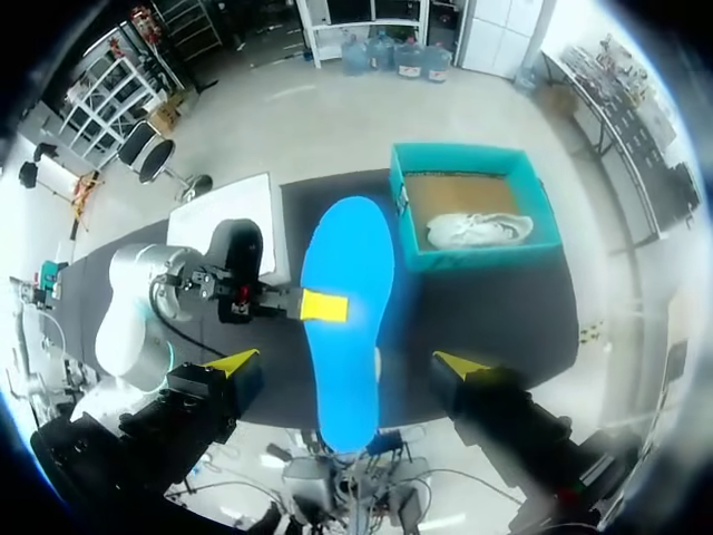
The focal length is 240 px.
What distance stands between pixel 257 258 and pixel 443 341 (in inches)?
18.95

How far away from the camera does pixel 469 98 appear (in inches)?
64.47

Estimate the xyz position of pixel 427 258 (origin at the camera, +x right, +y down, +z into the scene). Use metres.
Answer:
(0.157, -0.025, 0.455)

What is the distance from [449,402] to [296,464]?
4.652 feet

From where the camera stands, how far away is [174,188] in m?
1.72

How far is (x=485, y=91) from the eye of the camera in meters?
1.66

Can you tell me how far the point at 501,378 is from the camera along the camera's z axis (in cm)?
6.6

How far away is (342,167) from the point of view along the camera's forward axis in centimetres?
156.1

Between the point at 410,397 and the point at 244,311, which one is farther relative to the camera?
the point at 410,397

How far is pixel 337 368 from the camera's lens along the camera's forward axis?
0.20 m

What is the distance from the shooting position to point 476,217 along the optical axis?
0.49 meters

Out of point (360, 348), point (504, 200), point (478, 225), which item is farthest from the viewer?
point (504, 200)

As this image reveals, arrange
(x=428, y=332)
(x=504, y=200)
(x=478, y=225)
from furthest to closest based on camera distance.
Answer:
(x=504, y=200) → (x=428, y=332) → (x=478, y=225)

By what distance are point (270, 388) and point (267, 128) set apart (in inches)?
81.08

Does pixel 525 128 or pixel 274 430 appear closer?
pixel 274 430

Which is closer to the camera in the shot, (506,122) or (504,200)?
(504,200)

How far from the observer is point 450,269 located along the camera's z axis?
1.868 ft

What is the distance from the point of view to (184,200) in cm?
160.8

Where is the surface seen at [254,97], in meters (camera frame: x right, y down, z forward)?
(-1.037, -1.899, 1.912)

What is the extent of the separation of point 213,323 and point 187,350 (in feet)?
0.49

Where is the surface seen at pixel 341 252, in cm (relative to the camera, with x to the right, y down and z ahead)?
(-0.7, -1.7, 22.3)

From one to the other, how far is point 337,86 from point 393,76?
604 millimetres

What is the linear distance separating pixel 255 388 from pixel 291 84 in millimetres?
2794
